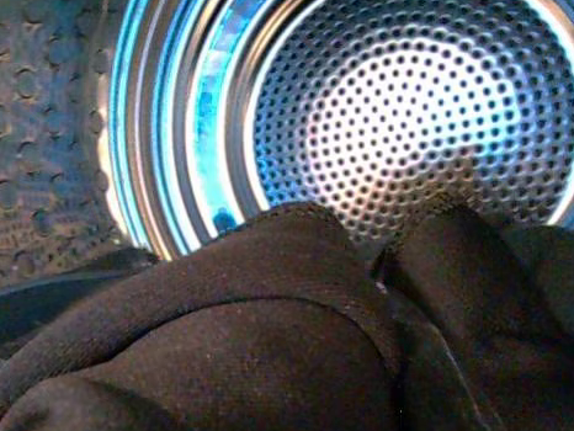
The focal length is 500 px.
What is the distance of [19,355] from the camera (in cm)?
6.6

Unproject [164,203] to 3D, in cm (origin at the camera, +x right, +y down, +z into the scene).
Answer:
(-12.9, -1.2, 51.4)

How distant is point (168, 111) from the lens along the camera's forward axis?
0.509 metres

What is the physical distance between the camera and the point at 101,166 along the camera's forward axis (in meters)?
0.484

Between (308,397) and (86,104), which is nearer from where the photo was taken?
(308,397)

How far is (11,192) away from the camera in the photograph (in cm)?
37.7

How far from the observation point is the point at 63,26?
0.411m

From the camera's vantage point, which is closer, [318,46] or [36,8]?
[36,8]

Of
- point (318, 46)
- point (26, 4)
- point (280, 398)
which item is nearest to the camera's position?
point (280, 398)

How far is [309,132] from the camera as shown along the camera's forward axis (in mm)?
528

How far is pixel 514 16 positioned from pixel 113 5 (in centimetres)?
35.3

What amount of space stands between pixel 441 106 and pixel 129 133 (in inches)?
12.17

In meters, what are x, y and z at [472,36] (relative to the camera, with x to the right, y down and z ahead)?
(0.170, -0.165, 0.481)

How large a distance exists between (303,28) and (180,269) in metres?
0.479

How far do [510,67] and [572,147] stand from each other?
0.090 m

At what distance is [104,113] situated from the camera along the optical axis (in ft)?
1.567

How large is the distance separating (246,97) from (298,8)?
100mm

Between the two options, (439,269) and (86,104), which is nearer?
(439,269)

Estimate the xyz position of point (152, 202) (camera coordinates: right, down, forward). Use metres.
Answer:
(-0.141, -0.013, 0.508)

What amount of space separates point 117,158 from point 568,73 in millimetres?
420

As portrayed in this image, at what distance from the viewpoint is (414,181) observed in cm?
51.2

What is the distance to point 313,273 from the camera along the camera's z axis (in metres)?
0.073

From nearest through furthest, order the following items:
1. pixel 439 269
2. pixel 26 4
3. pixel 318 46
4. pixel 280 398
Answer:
pixel 280 398, pixel 439 269, pixel 26 4, pixel 318 46
